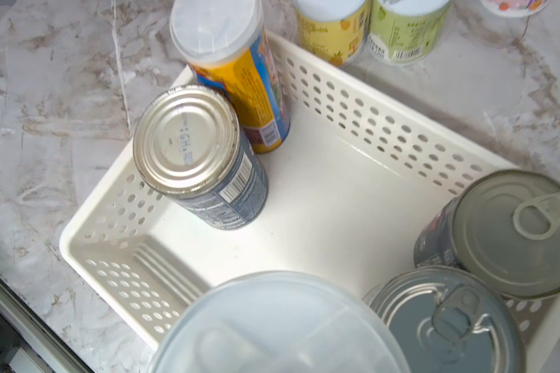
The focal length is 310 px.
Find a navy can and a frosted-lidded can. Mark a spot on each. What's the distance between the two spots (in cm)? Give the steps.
Navy can: at (508, 232), depth ≈ 18.5 cm
Frosted-lidded can: at (216, 24), depth ≈ 20.7 cm
Gap across the image ≈ 22.0 cm
Depth gap = 20.7 - 18.5 = 2.2 cm
Distance = √(gap across the image² + depth gap²) = √(22.0² + 2.2²) = 22.1 cm
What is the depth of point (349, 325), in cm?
8.2
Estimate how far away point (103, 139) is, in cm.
38.5
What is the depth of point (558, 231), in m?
0.180
